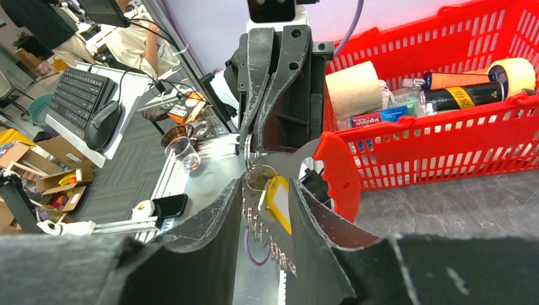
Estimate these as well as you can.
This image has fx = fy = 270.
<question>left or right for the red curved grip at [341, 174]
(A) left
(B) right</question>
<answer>B</answer>
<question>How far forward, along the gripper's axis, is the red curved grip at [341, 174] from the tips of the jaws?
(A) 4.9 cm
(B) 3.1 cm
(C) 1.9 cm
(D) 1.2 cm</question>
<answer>A</answer>
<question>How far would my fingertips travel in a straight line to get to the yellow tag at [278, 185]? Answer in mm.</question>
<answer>20 mm</answer>
